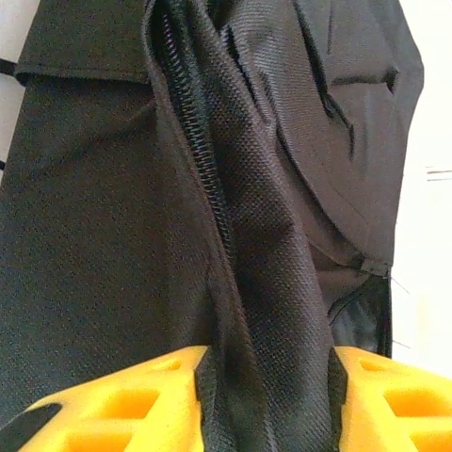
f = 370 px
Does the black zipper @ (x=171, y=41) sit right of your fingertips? no
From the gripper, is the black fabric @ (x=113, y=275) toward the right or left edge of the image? left
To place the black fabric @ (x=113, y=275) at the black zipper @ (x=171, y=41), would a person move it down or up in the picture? up
